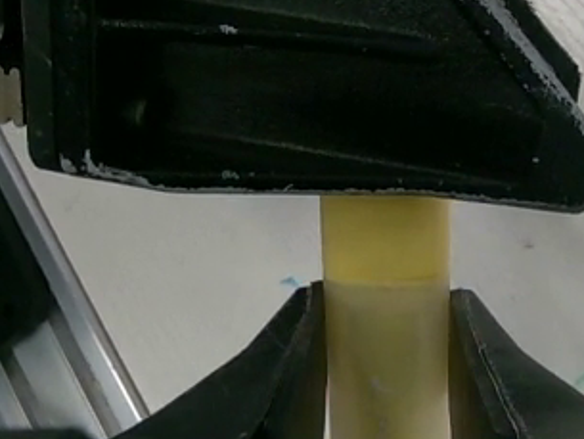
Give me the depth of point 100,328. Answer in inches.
13.1 in

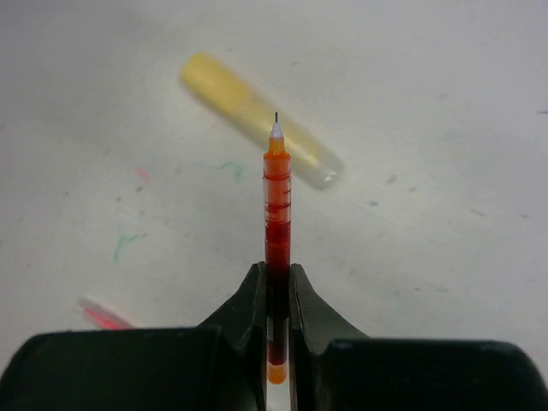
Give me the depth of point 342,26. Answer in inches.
8.8 in

